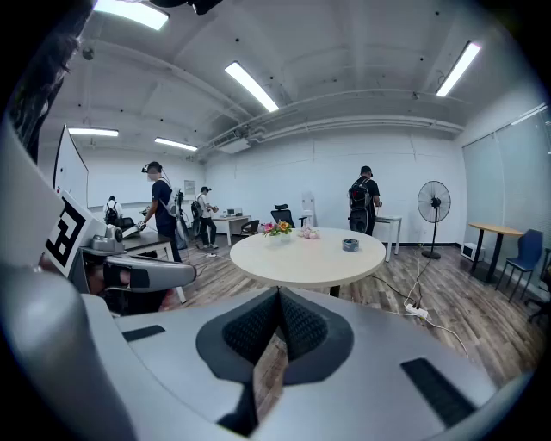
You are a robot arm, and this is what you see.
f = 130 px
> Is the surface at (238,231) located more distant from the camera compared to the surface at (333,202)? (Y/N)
Y
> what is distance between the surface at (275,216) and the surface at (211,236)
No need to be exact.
About 193 centimetres
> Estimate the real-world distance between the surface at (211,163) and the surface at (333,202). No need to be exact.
About 490 centimetres
